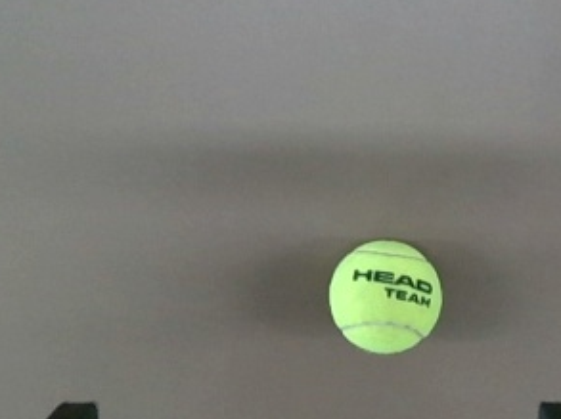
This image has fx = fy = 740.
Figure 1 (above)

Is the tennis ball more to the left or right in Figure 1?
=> right
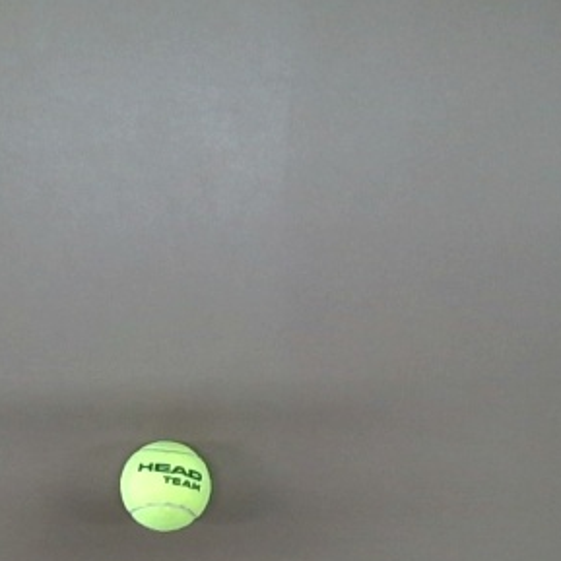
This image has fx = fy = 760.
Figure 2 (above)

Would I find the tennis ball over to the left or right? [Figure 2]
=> left
